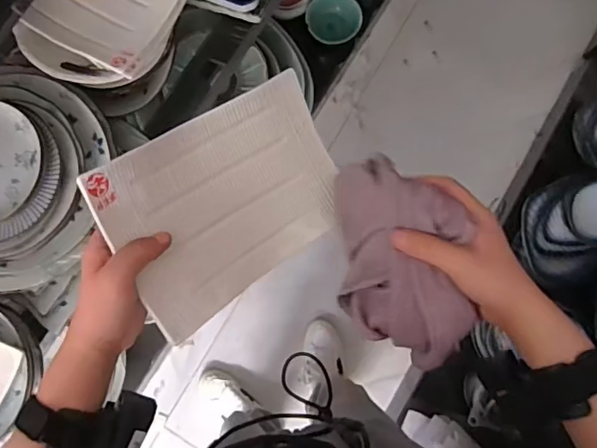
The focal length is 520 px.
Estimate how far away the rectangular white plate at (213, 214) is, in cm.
43.5
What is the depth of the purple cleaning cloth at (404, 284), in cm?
41.5
